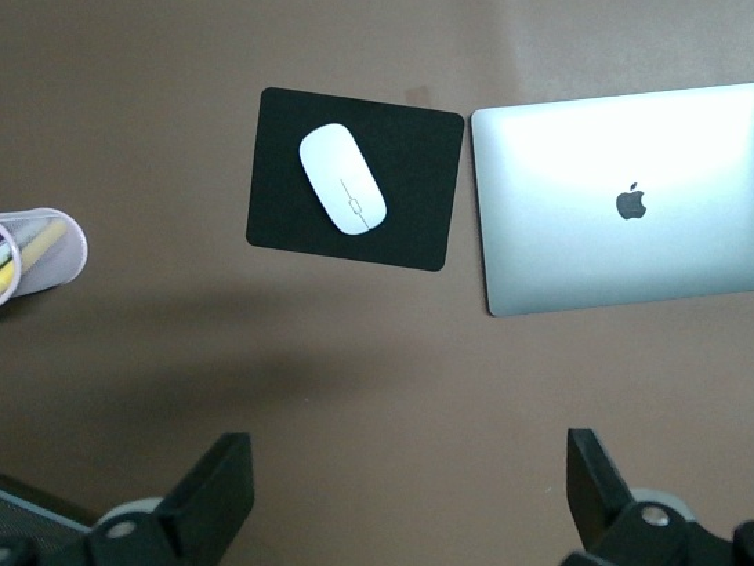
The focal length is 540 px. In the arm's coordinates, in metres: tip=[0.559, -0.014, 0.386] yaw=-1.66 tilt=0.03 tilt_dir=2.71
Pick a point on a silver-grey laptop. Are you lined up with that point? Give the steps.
Silver-grey laptop: at (630, 199)
Spot straight below the gripper: (440, 256)
Gap right in the image ≈ 0.193 m
Gap up in the image ≈ 0.055 m
Image right, in the arm's axes = (cos(yaw), sin(yaw)) = (cos(-1.66), sin(-1.66)) = (-0.089, -0.996)
Image up, in the arm's axes = (-sin(yaw), cos(yaw)) = (0.996, -0.089)
Move = gap right · image right + gap up · image up = 0.193 · (-0.089, -0.996) + 0.055 · (0.996, -0.089) = (0.038, -0.197) m
New position = tip + move = (0.559, -0.014) + (0.038, -0.197) = (0.597, -0.211) m
Distance to move = √(0.038² + (-0.197)²) = 0.201 m
Lined up (within 0.02 m)? 0.201 ≥ 0.02, so no
